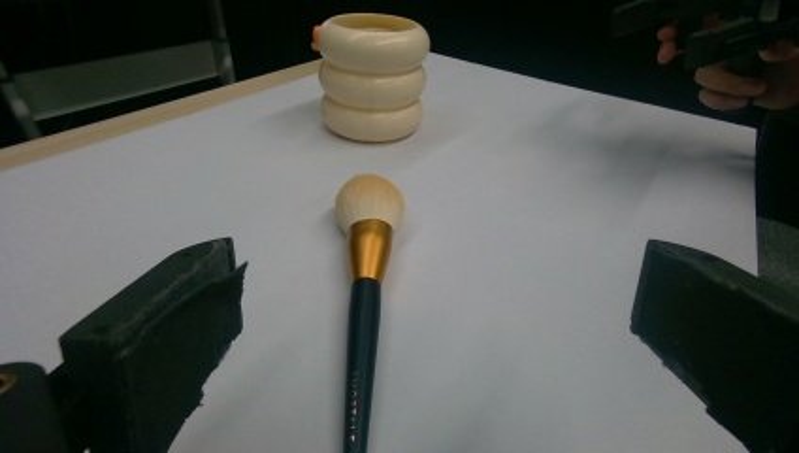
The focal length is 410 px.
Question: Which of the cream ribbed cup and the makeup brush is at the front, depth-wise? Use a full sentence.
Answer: Comparing how far the cream ribbed cup and the makeup brush are from the camera, the nearer is the makeup brush.

